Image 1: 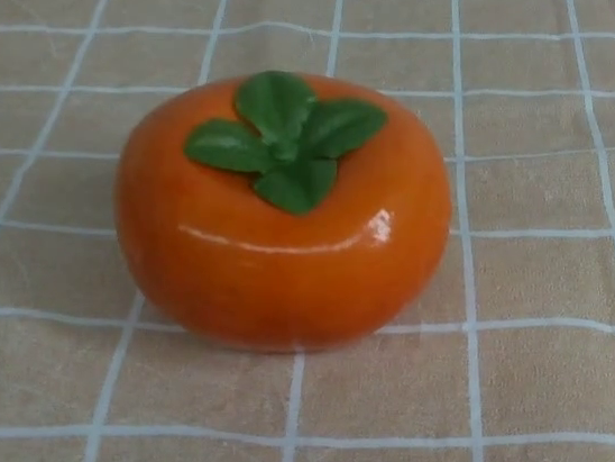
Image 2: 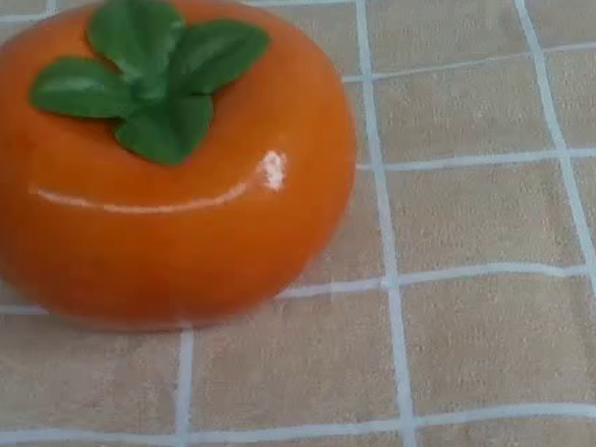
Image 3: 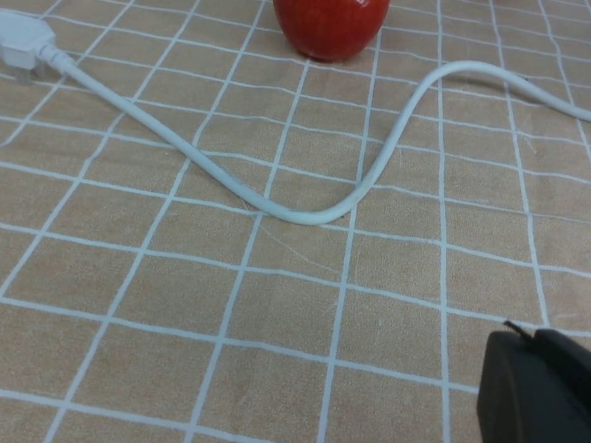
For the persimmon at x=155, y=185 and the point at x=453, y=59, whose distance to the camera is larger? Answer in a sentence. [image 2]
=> Of the persimmon at x=155, y=185 and the point at x=453, y=59, the one sitting further away is the point at x=453, y=59.
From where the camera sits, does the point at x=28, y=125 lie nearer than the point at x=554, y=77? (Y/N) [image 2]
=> Y
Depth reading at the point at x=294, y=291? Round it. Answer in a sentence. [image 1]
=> The point at x=294, y=291 sits 25 cm from the camera.
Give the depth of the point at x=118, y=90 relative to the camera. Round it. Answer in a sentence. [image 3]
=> The distance from the camera to the point at x=118, y=90 comes out to 34 cm.
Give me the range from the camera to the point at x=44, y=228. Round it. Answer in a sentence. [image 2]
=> Relative to the camera, the point at x=44, y=228 sits at a depth of 26 cm.
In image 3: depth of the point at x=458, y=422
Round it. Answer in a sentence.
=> The range from the camera to the point at x=458, y=422 is 21 cm.
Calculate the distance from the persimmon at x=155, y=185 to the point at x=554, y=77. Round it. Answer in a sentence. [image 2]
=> Going straight from the persimmon at x=155, y=185 to the point at x=554, y=77 covers 14 cm.
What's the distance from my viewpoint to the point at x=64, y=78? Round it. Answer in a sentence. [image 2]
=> The distance between the lens and the point at x=64, y=78 is 27 cm.
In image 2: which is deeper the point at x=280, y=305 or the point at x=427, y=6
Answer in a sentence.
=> Between the point at x=280, y=305 and the point at x=427, y=6, the greater distance from the camera belongs to the point at x=427, y=6.
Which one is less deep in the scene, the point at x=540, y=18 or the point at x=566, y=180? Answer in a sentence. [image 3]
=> Out of the point at x=540, y=18 and the point at x=566, y=180, closest to the camera is the point at x=566, y=180.
